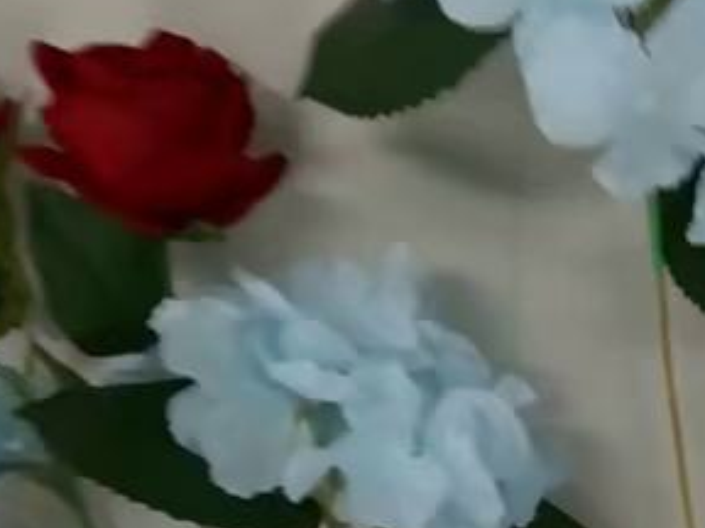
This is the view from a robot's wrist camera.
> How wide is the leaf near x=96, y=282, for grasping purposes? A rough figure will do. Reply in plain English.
The estimated width of the leaf near x=96, y=282 is 4 cm.
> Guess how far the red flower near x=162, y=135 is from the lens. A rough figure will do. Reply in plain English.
From the viewpoint of this photo, the red flower near x=162, y=135 is 33 cm away.
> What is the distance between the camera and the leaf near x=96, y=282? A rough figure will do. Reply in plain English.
The range from the camera to the leaf near x=96, y=282 is 33 cm.
